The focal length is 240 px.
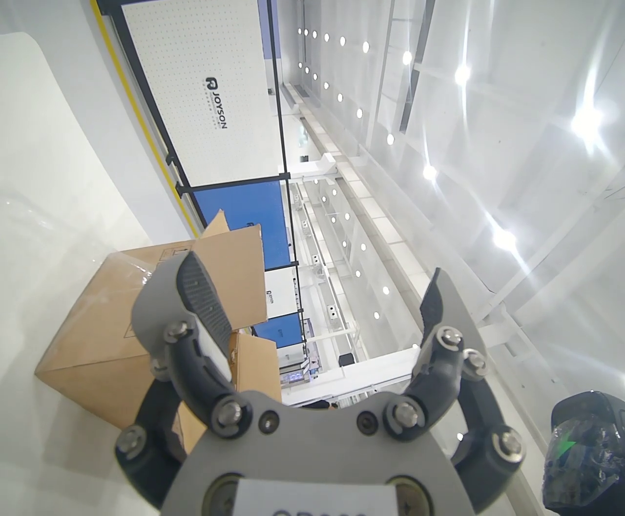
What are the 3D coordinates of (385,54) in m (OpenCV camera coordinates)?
(1.274, -3.877, 4.272)

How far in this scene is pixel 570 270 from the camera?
85.90 inches

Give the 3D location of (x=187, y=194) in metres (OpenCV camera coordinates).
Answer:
(-1.436, -0.697, 2.526)

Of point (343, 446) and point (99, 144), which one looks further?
point (99, 144)

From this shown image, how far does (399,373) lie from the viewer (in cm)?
400.7

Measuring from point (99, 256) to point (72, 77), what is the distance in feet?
4.94

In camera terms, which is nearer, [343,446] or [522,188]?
[343,446]

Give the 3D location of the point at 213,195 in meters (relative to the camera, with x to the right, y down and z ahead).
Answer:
(-1.165, -0.701, 2.573)

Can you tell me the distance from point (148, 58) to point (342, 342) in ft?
19.87

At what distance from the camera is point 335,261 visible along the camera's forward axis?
278.07 inches

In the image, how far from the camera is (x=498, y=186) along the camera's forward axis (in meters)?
2.84

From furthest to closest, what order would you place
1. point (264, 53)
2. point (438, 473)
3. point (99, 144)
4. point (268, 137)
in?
point (268, 137) > point (264, 53) > point (99, 144) > point (438, 473)

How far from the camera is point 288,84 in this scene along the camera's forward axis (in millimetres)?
8056

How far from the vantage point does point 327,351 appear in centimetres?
590.3

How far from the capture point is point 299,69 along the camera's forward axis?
7.75 metres

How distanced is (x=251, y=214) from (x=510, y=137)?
10.421 feet

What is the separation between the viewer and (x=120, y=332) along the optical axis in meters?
0.28

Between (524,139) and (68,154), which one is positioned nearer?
(68,154)

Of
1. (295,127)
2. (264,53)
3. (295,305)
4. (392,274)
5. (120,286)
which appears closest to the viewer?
(120,286)

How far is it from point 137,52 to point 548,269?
4.28 metres

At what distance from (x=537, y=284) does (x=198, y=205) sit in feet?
13.10

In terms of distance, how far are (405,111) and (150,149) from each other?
4274mm

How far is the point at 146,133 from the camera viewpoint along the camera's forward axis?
1893 millimetres
